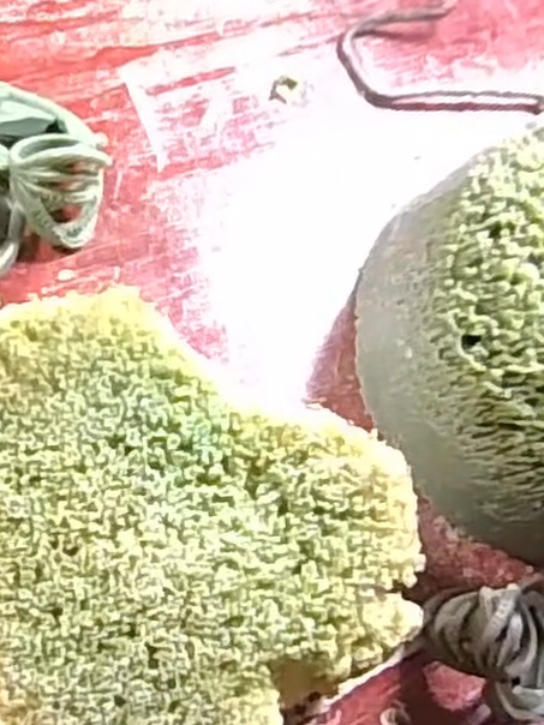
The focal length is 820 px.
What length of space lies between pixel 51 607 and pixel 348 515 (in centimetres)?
6.5

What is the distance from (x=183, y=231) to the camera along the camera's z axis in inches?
9.09

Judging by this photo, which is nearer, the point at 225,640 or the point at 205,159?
the point at 225,640

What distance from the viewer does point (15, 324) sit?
0.540ft

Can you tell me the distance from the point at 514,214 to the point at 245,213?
0.07m

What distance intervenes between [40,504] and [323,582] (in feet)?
0.20

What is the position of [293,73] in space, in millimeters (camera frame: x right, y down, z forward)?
(4, -77, 257)

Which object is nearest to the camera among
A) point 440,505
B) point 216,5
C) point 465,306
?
point 465,306

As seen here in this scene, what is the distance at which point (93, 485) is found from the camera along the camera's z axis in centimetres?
15.6

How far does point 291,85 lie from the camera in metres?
0.25

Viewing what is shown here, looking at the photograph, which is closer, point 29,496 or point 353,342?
point 29,496

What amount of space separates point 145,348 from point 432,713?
0.399 ft

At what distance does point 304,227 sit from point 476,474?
83 mm

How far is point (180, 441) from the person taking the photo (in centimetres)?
16.5

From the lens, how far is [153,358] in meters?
0.17

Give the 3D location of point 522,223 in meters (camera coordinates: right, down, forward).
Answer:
(0.055, -0.028, 0.209)

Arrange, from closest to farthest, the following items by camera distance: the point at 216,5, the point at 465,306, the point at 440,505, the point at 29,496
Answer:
the point at 29,496
the point at 465,306
the point at 440,505
the point at 216,5

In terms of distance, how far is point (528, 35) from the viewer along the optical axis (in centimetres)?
29.0

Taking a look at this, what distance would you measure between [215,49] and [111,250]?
68mm

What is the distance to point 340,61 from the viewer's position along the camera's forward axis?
263mm

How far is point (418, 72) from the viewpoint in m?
0.27

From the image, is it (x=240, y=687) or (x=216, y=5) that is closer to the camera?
(x=240, y=687)

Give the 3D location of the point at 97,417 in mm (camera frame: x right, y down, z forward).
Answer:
(-35, 11, 161)
